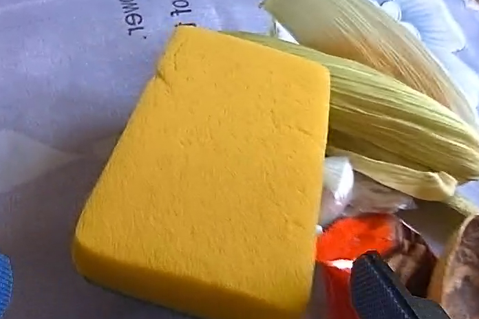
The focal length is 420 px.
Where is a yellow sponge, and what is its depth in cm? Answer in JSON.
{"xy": [199, 215], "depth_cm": 12.5}
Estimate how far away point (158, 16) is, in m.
0.26
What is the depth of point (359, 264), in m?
0.10
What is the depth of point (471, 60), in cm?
26.8
